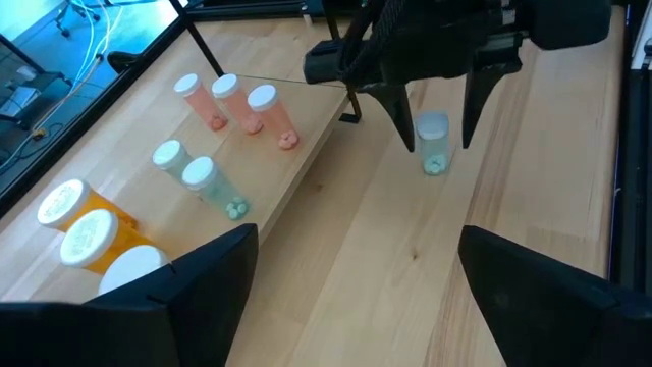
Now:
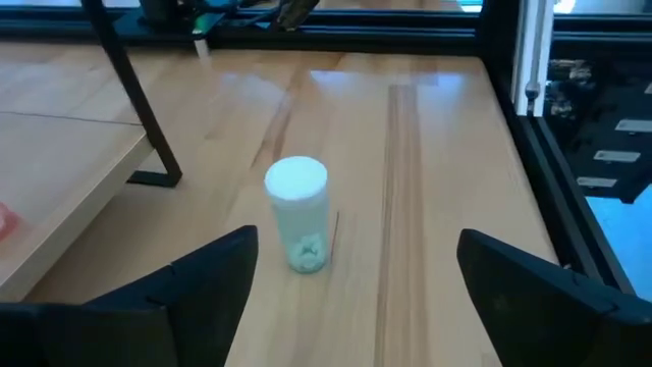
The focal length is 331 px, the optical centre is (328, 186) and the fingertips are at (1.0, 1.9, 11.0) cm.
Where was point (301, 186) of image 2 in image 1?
[433, 132]
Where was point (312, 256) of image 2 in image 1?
[437, 166]
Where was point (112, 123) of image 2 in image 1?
[327, 86]
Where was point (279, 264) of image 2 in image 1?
[418, 169]
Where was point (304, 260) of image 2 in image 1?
[432, 167]
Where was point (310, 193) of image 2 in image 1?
[437, 135]
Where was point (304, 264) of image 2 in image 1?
[432, 170]
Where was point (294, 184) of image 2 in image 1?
[429, 130]
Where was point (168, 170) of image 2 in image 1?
[355, 112]
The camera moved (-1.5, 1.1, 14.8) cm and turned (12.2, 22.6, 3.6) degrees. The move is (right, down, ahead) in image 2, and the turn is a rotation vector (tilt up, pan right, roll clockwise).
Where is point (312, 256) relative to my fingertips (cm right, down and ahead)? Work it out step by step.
Match in image 1: (437, 166)
Lens distortion: small
With the camera's turn undone = (437, 166) rotated by (-12.2, -22.6, -3.6) degrees = (303, 235)
Disparity in y = 235 - 256 = -21 px
Pixels from centre = 235 - 186 = 49 px
Depth = (focal length * move down - pixels from centre * move ahead) / disparity = (331 * 1.1 - 49 * 14.8) / (-21) = (364.1 - 725.2) / (-21) = -361.1 / (-21) = 17.2 cm
Right of the camera = (x - centre x) * depth / focal length = (312 - 328) * 17.2 / 331 = -0.8 cm
Down from the camera = (y - centre y) * depth / focal length = (256 - 186) * 17.2 / 331 = 3.6 cm
Offset = (right, down, depth) - fingertips = (-0.8, 3.6, 17.2) - (1.0, 1.9, 11.0) = (-1.8, 1.7, 6.2) cm
Between the fingers? no
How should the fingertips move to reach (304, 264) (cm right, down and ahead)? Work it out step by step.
Match in image 1: (432, 170)
Lens distortion: small
With the camera's turn undone = (432, 170) rotated by (-12.2, -22.6, -3.6) degrees = (299, 239)
Disparity in y = 239 - 264 = -25 px
Pixels from centre = 239 - 186 = 53 px
Depth = (focal length * move down - pixels from centre * move ahead) / disparity = (331 * 1.1 - 53 * 14.8) / (-25) = (364.1 - 784.4) / (-25) = -420.3 / (-25) = 16.8 cm
Right of the camera = (x - centre x) * depth / focal length = (304 - 328) * 16.8 / 331 = -1.2 cm
Down from the camera = (y - centre y) * depth / focal length = (264 - 186) * 16.8 / 331 = 4.0 cm
Offset = (right, down, depth) - fingertips = (-1.2, 4.0, 16.8) - (1.0, 1.9, 11.0) = (-2.2, 2.1, 5.8) cm
Between the fingers? no
